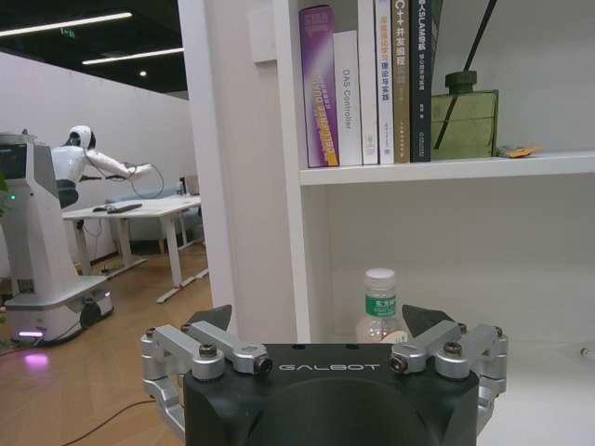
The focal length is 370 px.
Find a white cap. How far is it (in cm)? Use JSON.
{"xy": [378, 278], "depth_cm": 47.8}
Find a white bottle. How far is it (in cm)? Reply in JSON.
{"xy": [383, 324], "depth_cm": 48.6}
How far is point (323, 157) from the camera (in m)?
0.498
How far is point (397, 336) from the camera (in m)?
0.476
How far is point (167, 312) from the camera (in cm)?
270.9
